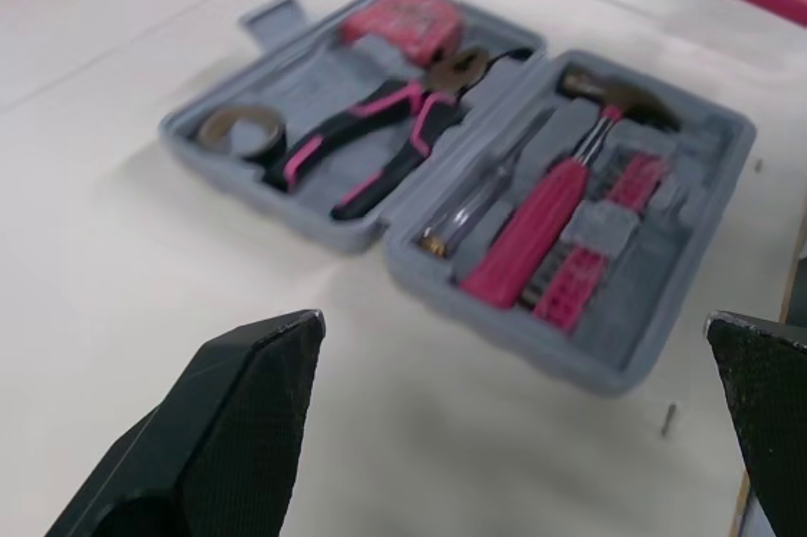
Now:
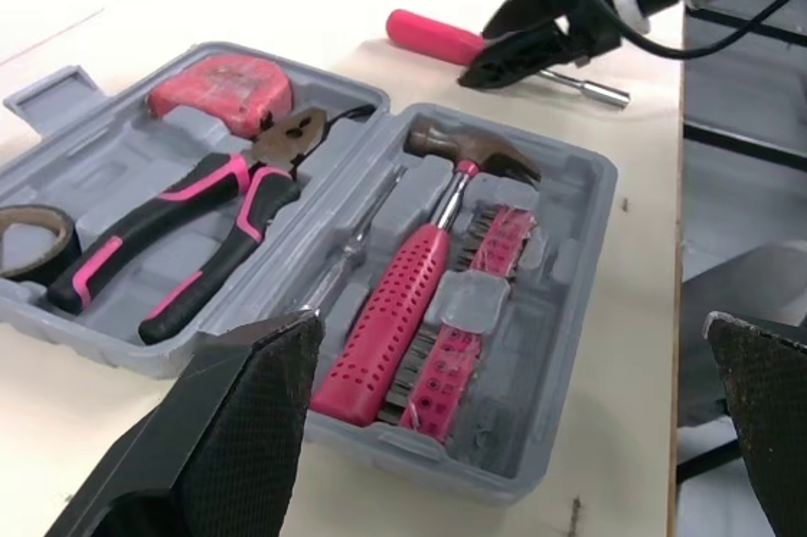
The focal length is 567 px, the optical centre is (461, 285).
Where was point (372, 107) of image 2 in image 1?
[530, 50]
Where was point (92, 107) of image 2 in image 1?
[298, 30]
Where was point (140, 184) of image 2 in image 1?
[332, 99]
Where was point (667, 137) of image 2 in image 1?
out of view
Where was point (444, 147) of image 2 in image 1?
[593, 92]
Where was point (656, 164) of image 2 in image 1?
[797, 132]
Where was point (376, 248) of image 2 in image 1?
[523, 174]
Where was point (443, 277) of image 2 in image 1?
[579, 205]
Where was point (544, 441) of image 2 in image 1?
[652, 349]
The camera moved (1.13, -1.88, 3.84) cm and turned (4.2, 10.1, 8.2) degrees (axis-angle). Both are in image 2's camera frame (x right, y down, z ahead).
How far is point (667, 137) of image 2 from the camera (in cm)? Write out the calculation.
Match in image 1: out of view, so can't triangulate
Depth by eye ≈ 36.6 cm
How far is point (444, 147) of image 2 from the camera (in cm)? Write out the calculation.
Match in image 1: (593, 92)
Lens distortion: small
With the camera's turn undone = (593, 92) rotated by (-4.2, -10.1, -8.2) degrees = (465, 132)
Shift in x = 465 − 444 = 21 px
Pixels from centre = 465 − 461 = 4 px
Depth = (focal length × move right − pixels from centre × move ahead) ÷ shift = (567 × 1.13 − 4 × 3.84) ÷ 21 = (640.71 − 15.36) ÷ 21 = 625.35 ÷ 21 = 29.8 cm
